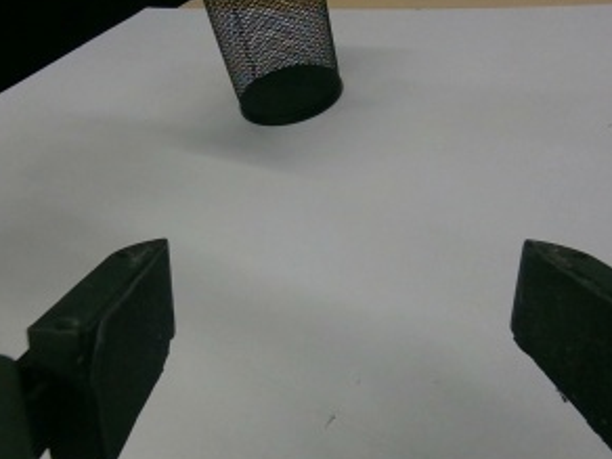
Prompt: I'd like the distance from the camera to the cup near [277, 53]. Answer in inches. Return JSON.
Response: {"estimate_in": 11.8}

Prompt: Measure pixel [522, 11] to the cup near [277, 53], straight line. Answer in inches. Return JSON.
Response: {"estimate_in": 8.8}

Prompt: How much distance separates the camera from pixel [600, 359]? Answer in inches. Return JSON.
Response: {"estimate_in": 2.9}

Prompt: I'd like to know which is nearer the camera: pixel [13, 118] or pixel [82, 219]. Return JSON.
Response: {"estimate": "pixel [82, 219]"}

Prompt: distance from camera to pixel [522, 11]? Answer in inches. Return JSON.
Response: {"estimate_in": 15.0}

Prompt: Quick one: depth of pixel [328, 53]? Answer in inches. Return JSON.
Response: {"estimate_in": 12.6}

Prompt: How far from the camera would you say pixel [162, 309] is? Answer in inches. Return JSON.
Response: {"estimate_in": 3.5}

